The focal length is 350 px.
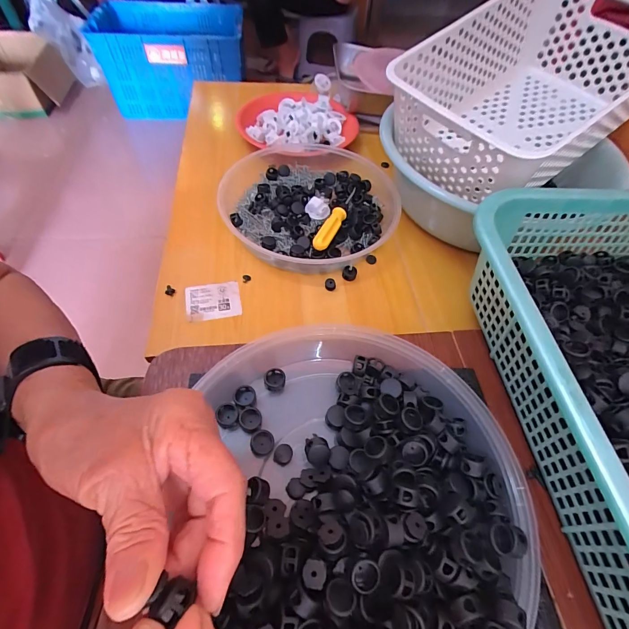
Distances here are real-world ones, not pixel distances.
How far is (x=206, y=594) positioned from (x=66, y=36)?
203.9cm

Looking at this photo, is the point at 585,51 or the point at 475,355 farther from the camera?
the point at 585,51

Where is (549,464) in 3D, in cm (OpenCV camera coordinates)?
(17.3, 11.1, 25.8)

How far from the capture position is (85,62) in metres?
1.51

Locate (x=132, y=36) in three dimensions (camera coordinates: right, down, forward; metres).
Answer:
(-0.645, -0.983, 1.243)

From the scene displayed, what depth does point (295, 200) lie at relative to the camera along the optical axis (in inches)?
18.51

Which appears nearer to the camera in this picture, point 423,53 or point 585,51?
point 423,53

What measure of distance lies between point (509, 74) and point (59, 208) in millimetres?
1867

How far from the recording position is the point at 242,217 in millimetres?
454

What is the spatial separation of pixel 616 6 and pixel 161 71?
1.41 m

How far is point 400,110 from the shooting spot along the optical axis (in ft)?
1.41

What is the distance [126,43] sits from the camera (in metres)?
1.27

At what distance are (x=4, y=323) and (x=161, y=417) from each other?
0.20 meters

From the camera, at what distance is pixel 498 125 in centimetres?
49.7

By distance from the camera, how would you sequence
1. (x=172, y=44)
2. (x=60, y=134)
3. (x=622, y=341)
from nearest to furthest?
(x=622, y=341), (x=172, y=44), (x=60, y=134)

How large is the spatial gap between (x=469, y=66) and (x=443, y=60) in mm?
69

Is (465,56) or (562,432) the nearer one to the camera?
(562,432)

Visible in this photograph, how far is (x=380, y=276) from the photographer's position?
0.43 metres

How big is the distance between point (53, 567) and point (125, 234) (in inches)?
70.54

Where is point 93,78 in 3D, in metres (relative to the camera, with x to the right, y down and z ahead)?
(-0.971, -1.040, 1.544)

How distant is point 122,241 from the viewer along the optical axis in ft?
5.83

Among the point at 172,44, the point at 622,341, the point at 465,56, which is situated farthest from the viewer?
the point at 172,44

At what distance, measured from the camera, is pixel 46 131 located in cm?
142.5
